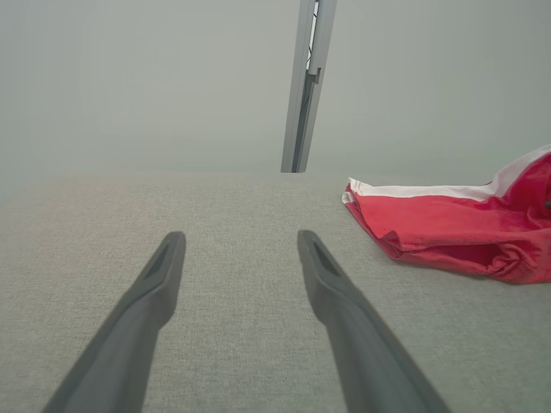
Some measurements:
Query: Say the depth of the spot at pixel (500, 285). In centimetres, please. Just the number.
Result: 26.5
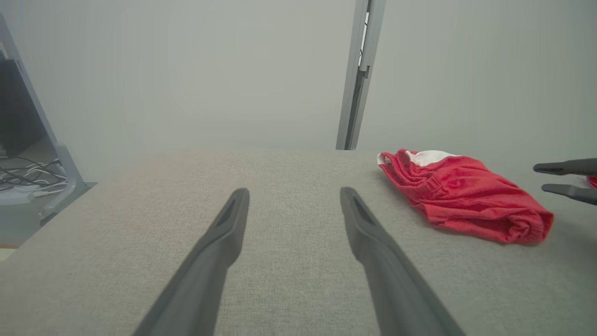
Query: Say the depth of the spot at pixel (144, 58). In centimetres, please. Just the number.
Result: 62.0
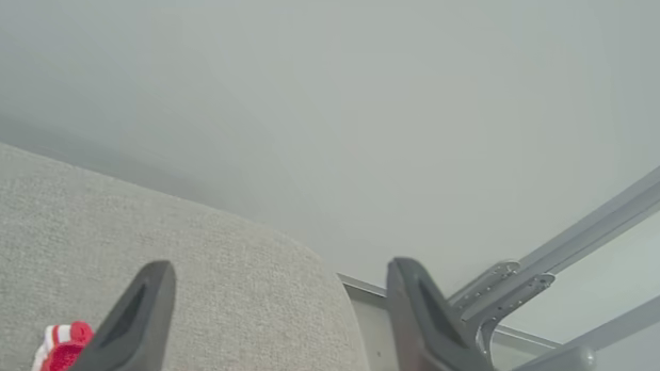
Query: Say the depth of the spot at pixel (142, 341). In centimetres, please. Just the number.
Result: 8.2
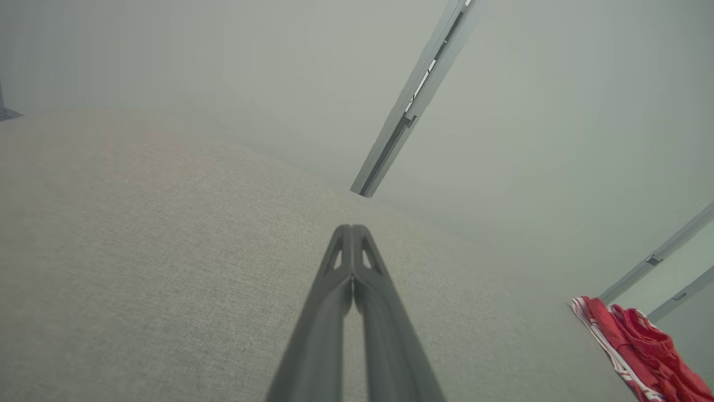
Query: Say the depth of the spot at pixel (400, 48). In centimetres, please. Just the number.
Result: 60.7
